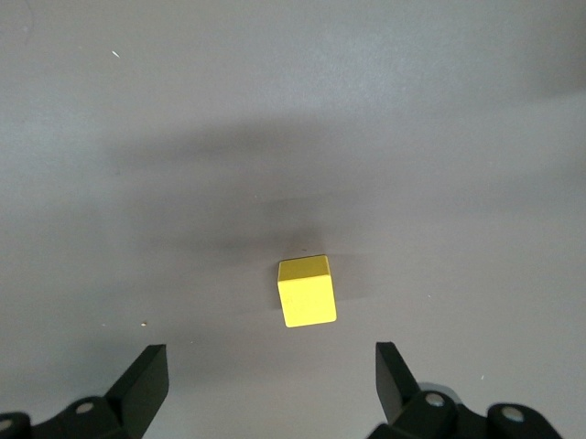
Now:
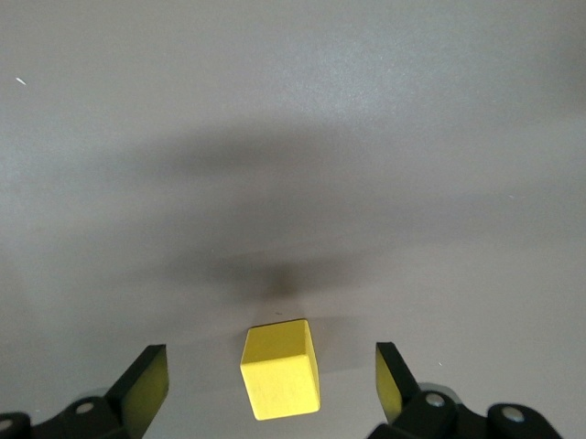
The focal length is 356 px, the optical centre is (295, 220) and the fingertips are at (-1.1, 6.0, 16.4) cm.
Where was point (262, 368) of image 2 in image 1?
[294, 284]
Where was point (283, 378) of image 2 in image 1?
[309, 293]
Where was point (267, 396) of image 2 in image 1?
[297, 307]
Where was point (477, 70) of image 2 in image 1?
[469, 62]
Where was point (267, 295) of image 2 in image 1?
[294, 235]
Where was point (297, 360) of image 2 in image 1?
[321, 278]
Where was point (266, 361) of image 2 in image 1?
[298, 279]
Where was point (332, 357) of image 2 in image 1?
[345, 286]
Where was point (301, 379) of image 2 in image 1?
[324, 294]
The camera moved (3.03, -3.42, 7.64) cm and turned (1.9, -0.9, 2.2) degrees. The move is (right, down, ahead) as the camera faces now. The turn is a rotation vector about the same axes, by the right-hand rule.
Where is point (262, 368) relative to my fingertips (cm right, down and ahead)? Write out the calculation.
Match in image 1: (294, 284)
Lens distortion: small
Corrected for the turn = (294, 284) rotated by (-1.9, 0.9, -2.2) degrees = (302, 296)
Shift in y = 296 - 368 = -72 px
Pixels from centre = 296 - 220 = 76 px
Depth = (focal length * move down - pixels from centre * move ahead) / shift = (356 * (-3.42) - 76 * 7.64) / (-72) = (-1217.52 - 580.64) / (-72) = -1798.16 / (-72) = 25.0 cm
Right of the camera = (x - centre x) * depth / focal length = (262 - 295) * 25.0 / 356 = -2.3 cm
Down from the camera = (y - centre y) * depth / focal length = (368 - 220) * 25.0 / 356 = 10.4 cm
Offset = (right, down, depth) - fingertips = (-2.3, 10.4, 25.0) - (-1.1, 6.0, 16.4) = (-1.2, 4.4, 8.6) cm
Would the fingertips close on that exact spot? no
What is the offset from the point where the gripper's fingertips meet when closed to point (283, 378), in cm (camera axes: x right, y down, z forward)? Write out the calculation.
Match in image 1: (309, 293)
Lens distortion: small
Corrected for the turn = (309, 293) rotated by (-1.9, 0.9, -2.2) degrees = (318, 305)
Shift in y = 305 - 378 = -73 px
Pixels from centre = 305 - 220 = 85 px
Depth = (focal length * move down - pixels from centre * move ahead) / shift = (356 * (-3.42) - 85 * 7.64) / (-73) = (-1217.52 - 649.4) / (-73) = -1866.92 / (-73) = 25.6 cm
Right of the camera = (x - centre x) * depth / focal length = (283 - 295) * 25.6 / 356 = -0.9 cm
Down from the camera = (y - centre y) * depth / focal length = (378 - 220) * 25.6 / 356 = 11.4 cm
Offset = (right, down, depth) - fingertips = (-0.9, 11.4, 25.6) - (-1.1, 6.0, 16.4) = (0.2, 5.4, 9.2) cm
Would the fingertips close on that exact spot? no
